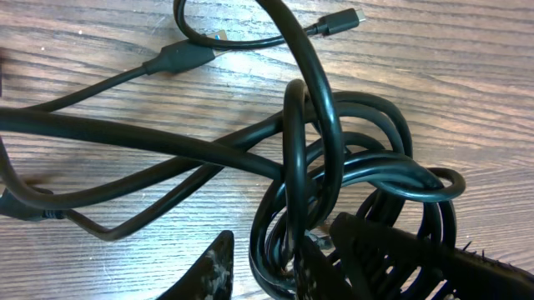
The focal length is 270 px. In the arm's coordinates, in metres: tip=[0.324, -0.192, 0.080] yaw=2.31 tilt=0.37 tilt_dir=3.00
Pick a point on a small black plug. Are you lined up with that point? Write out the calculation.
Small black plug: at (15, 209)
Going straight down, the gripper lands at: (228, 172)
Offset right in the picture: about -0.116 m
Offset up in the picture: about -0.010 m
Picture right, in the arm's axes = (cos(yaw), sin(yaw)) = (cos(2.31), sin(2.31)) = (-0.674, 0.739)
Picture up, in the arm's axes = (-sin(yaw), cos(yaw)) = (-0.739, -0.674)
Move = offset right * picture right + offset up * picture up = -0.116 * (-0.674, 0.739) + (-0.010) * (-0.739, -0.674) = (0.086, -0.079) m
New position = tip + move = (0.324, -0.192) + (0.086, -0.079) = (0.410, -0.271) m
Distance to move = sqrt(0.086^2 + (-0.079)^2) = 0.117 m
Lined up (within 0.02 m)? 0.117 >= 0.02, so no
